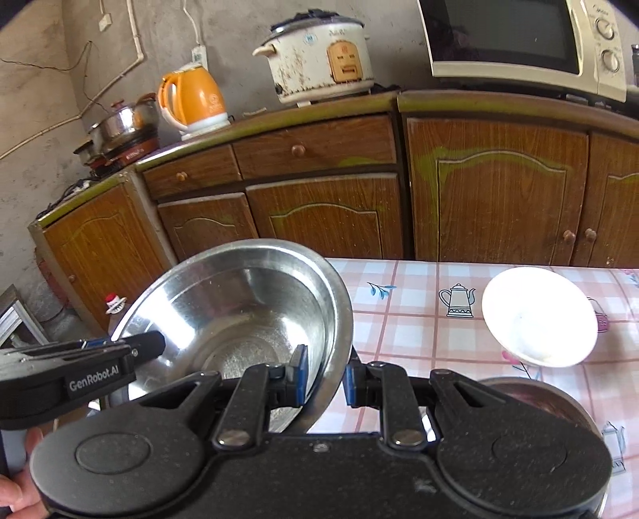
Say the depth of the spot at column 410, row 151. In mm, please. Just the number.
503

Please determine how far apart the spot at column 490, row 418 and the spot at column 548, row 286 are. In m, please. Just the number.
0.34

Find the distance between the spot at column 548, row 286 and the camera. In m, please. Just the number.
0.29

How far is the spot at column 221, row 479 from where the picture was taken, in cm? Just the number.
4

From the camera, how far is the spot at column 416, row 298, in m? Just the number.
0.40

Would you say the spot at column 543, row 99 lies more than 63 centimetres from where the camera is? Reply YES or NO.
NO.

